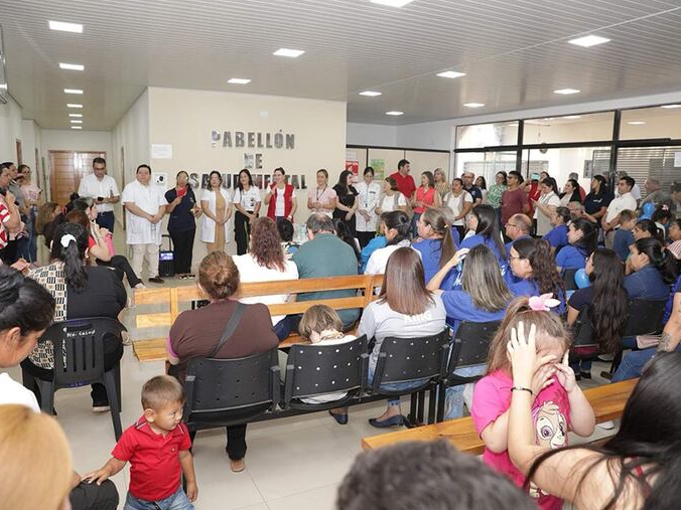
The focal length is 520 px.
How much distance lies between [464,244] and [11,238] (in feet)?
17.2

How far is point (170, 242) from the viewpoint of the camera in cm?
864

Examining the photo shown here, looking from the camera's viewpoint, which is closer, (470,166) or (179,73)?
(179,73)

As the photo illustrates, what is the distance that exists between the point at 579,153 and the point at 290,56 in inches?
278

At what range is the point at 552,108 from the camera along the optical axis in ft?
36.1

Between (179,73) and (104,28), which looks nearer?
(104,28)

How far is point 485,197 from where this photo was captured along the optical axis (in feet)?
36.6

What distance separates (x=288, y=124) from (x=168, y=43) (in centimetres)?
387

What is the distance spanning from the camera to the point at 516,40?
556 cm

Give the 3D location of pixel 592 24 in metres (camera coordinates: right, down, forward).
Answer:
(2.36, -2.16, 4.94)

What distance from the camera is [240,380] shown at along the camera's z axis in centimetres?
256

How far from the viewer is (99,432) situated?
10.9ft

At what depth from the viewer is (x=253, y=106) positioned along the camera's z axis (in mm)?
9180

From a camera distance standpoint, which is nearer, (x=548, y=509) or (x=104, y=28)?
(x=548, y=509)

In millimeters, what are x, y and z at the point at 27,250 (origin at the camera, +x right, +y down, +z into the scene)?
(-4362, -56, 7254)

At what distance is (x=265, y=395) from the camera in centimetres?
269

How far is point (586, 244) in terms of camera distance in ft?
17.1

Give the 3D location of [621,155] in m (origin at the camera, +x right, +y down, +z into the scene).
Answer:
(5.27, -1.87, 9.93)

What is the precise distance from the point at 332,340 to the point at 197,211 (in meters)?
5.79

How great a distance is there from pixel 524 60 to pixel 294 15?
10.8ft

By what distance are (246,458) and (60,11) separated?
4209 mm

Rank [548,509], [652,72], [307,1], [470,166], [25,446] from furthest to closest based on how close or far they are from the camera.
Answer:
[470,166]
[652,72]
[307,1]
[548,509]
[25,446]

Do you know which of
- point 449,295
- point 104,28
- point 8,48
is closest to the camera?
point 449,295
